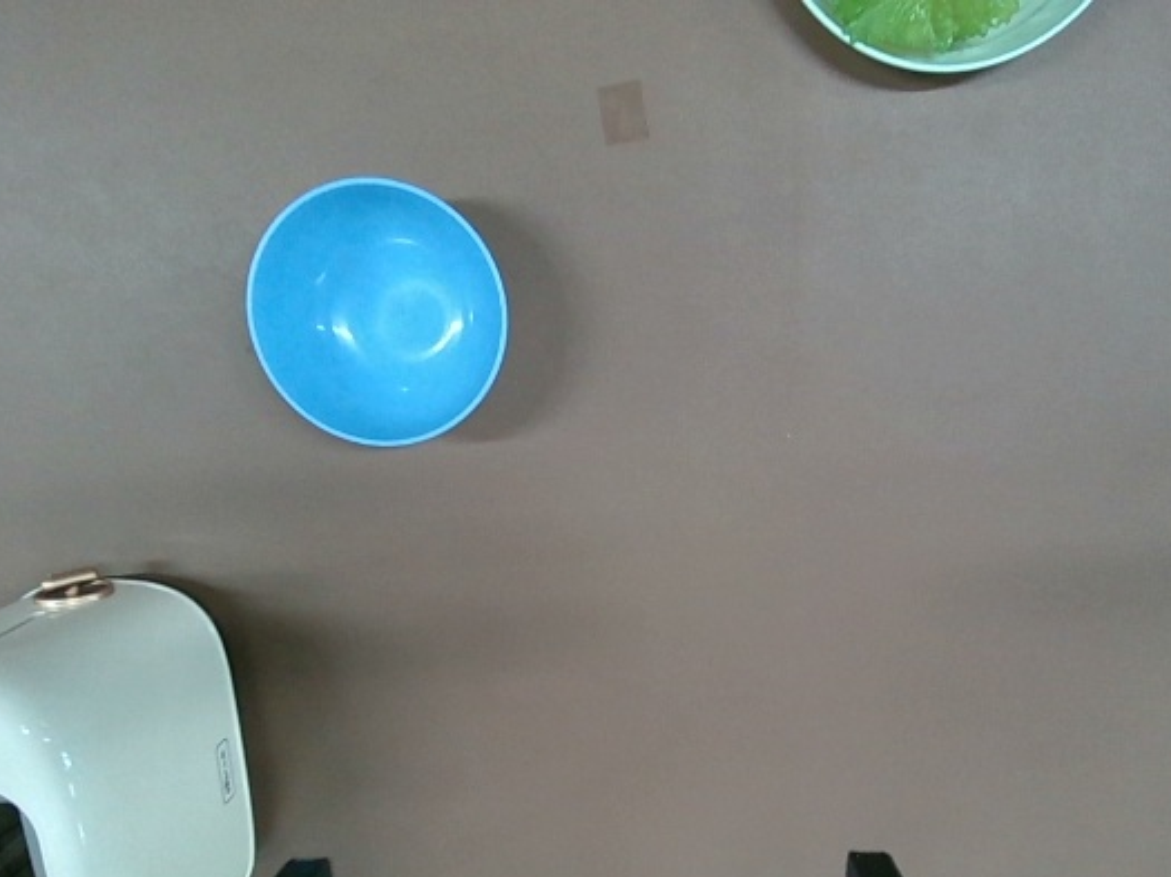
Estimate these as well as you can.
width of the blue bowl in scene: 133 millimetres
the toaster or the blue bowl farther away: the blue bowl
